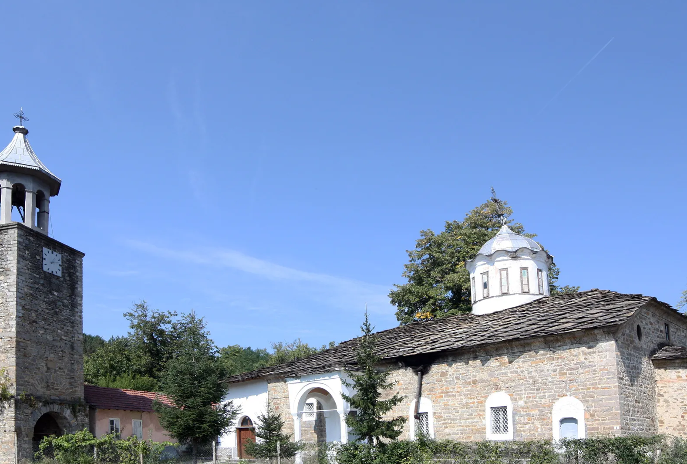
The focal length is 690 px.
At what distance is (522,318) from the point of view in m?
23.0

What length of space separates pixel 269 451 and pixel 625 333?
10.8 metres

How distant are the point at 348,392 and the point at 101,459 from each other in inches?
341

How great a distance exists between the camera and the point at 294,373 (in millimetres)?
26534

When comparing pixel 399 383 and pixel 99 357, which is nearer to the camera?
pixel 399 383

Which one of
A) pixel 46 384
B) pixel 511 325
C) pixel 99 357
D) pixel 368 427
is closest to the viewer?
pixel 368 427

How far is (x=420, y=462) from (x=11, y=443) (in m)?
15.4

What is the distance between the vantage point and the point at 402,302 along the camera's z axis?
40539 mm

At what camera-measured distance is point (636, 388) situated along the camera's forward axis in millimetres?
19853

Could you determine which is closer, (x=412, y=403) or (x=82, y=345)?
(x=412, y=403)

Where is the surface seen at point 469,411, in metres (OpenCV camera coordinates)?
(3.96, 5.64, 21.82)

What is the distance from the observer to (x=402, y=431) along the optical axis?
2079 cm

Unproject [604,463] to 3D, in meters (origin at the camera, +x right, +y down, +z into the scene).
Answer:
(6.32, 5.61, 16.85)

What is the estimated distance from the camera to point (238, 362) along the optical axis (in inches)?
2945

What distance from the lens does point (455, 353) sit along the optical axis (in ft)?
73.7

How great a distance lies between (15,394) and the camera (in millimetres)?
24543

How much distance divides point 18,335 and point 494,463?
1782cm

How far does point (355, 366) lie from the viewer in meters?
24.2

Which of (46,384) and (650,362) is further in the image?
(46,384)

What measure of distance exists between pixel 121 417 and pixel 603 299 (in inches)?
856

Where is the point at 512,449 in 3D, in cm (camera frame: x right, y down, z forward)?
(426, 550, 1751)

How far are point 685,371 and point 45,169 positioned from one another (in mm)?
24740

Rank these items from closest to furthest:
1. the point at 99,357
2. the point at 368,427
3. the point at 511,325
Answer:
the point at 368,427, the point at 511,325, the point at 99,357
